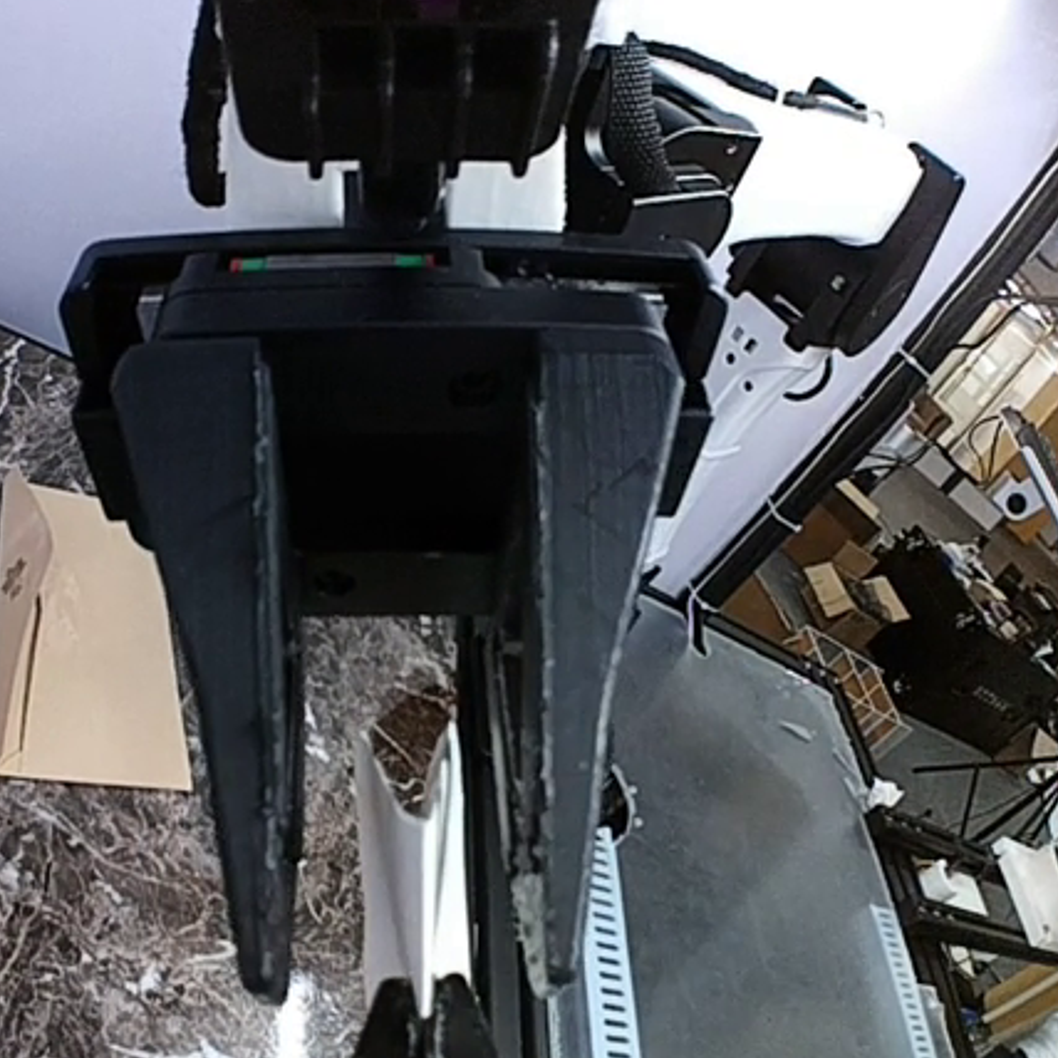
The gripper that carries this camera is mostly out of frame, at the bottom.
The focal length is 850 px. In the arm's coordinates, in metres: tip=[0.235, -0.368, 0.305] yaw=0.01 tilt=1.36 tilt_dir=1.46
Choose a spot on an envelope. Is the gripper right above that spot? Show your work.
Envelope: at (83, 635)
Going straight down, the gripper lands: below the picture
Offset right in the picture ≈ -0.062 m
Offset up in the picture ≈ 0.301 m
Picture right, in the arm's axes = (cos(yaw), sin(yaw)) = (cos(0.01), sin(0.01)) = (1.000, 0.010)
Picture up, in the arm's axes = (-sin(yaw), cos(yaw)) = (-0.010, 1.000)
Move = offset right × picture right + offset up × picture up = -0.062 × (1.000, 0.010) + 0.301 × (-0.010, 1.000) = (-0.065, 0.300) m
Target = tip + move = (0.235, -0.368) + (-0.065, 0.300) = (0.170, -0.068) m
Length of the move = √((-0.065)² + 0.300²) = 0.307 m
Lined up (within 0.02 m)? 0.307 ≥ 0.02, so no
